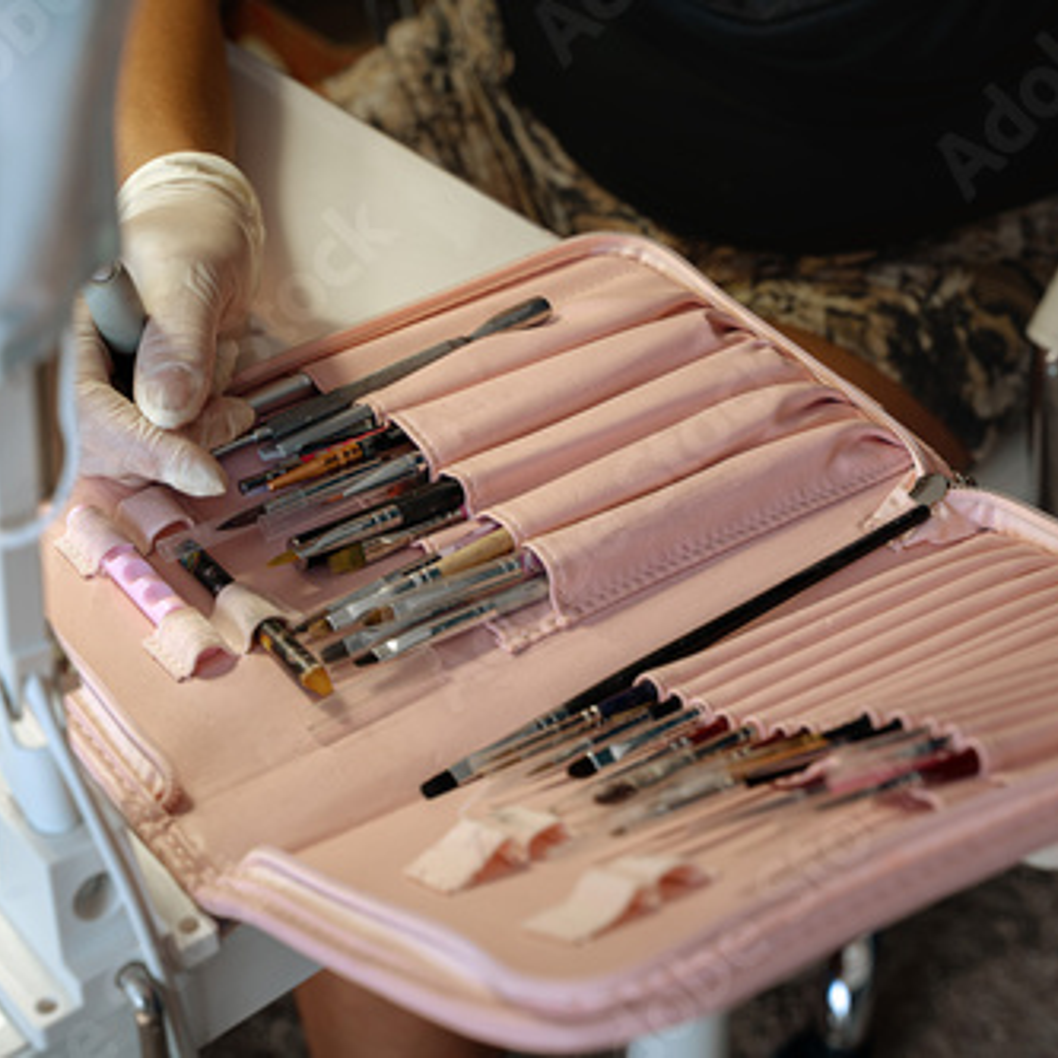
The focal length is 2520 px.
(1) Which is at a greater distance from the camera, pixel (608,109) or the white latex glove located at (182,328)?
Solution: pixel (608,109)
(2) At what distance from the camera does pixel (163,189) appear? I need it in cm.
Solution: 96.5 cm
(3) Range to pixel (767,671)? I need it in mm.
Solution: 801 mm
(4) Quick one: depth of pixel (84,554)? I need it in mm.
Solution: 827 mm
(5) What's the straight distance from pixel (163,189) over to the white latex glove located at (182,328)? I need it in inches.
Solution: 4.4 in
